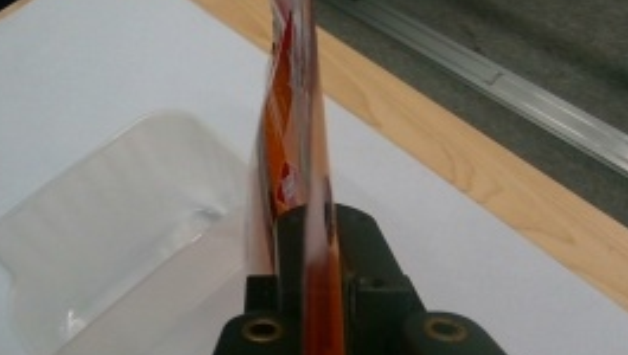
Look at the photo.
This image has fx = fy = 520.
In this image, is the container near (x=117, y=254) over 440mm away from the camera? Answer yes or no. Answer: No.
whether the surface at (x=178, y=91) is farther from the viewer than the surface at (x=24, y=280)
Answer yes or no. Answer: Yes.
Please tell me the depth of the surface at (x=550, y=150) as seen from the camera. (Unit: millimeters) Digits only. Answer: 1149
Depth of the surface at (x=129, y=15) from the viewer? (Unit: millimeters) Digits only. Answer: 461
